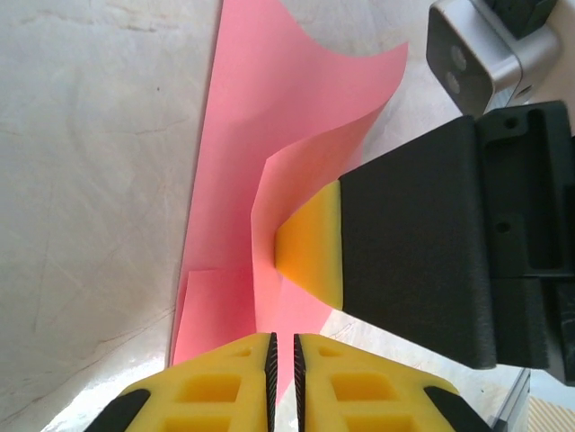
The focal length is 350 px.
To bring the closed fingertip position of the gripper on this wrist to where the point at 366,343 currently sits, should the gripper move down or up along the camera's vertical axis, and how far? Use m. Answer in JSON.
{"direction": "down", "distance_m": 0.034}

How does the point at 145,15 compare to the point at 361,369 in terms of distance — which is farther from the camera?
the point at 145,15

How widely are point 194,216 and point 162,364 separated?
46 millimetres

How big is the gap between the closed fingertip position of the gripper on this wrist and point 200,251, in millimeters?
42

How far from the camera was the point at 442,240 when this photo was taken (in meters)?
0.080

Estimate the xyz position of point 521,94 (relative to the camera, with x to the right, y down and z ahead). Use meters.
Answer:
(0.084, -0.043, 0.122)

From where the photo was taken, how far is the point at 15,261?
78 mm

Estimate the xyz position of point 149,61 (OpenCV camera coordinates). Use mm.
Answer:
(-37, -43, 98)

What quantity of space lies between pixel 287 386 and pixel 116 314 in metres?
0.081

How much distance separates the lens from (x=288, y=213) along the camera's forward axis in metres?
0.138

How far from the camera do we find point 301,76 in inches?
5.65

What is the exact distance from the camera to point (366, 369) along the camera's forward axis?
0.069 m

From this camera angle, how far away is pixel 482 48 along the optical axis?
4.42 inches

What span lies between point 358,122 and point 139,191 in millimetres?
113

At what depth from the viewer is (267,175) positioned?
13.0 centimetres

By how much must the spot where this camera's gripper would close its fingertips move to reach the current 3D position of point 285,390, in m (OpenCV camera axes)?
(0.000, 0.036, 0.052)

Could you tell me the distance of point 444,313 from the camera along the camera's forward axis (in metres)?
0.078

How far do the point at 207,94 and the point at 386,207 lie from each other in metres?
0.066

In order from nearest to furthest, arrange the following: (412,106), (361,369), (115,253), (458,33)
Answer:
(361,369) < (115,253) < (458,33) < (412,106)

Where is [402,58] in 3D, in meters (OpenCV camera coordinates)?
(0.070, -0.093, 0.205)

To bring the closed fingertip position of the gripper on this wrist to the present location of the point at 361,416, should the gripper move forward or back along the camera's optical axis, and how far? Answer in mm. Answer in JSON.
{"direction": "back", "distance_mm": 36}

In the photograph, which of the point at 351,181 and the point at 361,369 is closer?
the point at 361,369

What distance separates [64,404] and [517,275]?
11.2 cm

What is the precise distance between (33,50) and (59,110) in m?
0.013

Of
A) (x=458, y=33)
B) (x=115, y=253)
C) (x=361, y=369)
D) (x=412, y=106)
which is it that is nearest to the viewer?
(x=361, y=369)

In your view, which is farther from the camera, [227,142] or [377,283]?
[227,142]

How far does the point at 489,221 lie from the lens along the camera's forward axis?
8.1cm
